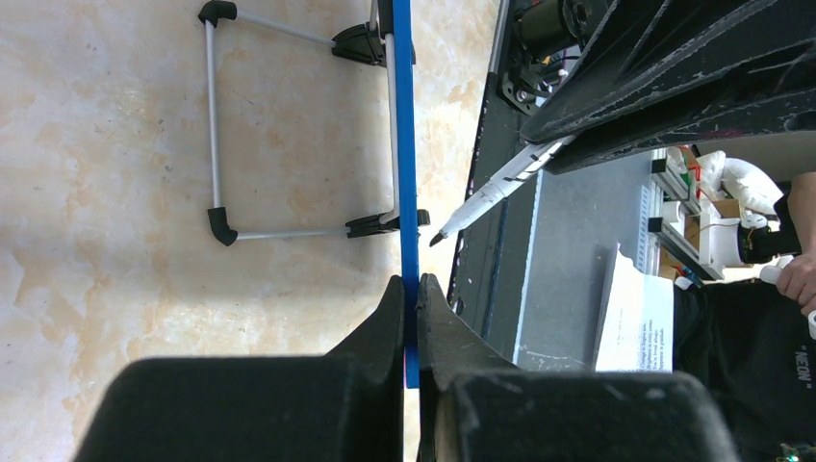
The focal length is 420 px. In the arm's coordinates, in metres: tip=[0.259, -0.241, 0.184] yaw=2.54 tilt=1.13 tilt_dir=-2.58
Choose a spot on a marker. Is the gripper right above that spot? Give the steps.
Marker: pixel (525, 164)
Spot straight below the gripper: (249, 280)
Error right in the picture ≈ 0.034 m
Error up in the picture ≈ 0.045 m
Picture right, in the arm's axes = (cos(yaw), sin(yaw)) = (cos(2.54), sin(2.54)) = (-0.824, 0.566)
Picture up, in the arm's axes = (-sin(yaw), cos(yaw)) = (-0.566, -0.824)
Move = error right × picture right + error up × picture up = 0.034 × (-0.824, 0.566) + 0.045 × (-0.566, -0.824) = (-0.053, -0.018) m
New position = tip + move = (0.259, -0.241) + (-0.053, -0.018) = (0.206, -0.259) m
Length of the move = √((-0.053)² + (-0.018)²) = 0.056 m
Lined up (within 0.02 m)? 0.056 ≥ 0.02, so no
